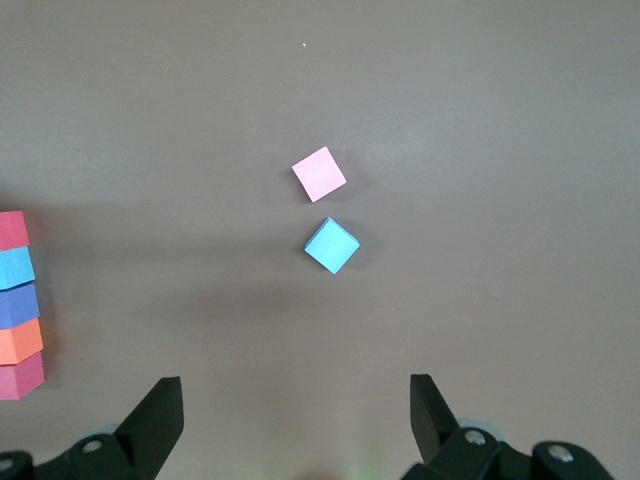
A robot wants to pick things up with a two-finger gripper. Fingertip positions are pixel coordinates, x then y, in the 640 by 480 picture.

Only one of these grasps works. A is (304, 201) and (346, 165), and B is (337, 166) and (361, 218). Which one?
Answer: A

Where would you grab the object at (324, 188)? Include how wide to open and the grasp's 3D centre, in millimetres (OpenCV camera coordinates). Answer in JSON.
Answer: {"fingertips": [[298, 187], [341, 161]], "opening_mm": 78, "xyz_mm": [-4, -104, 601]}

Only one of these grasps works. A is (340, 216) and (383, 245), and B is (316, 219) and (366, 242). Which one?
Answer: B

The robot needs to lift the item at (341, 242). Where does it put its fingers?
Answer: [[312, 227], [352, 259]]

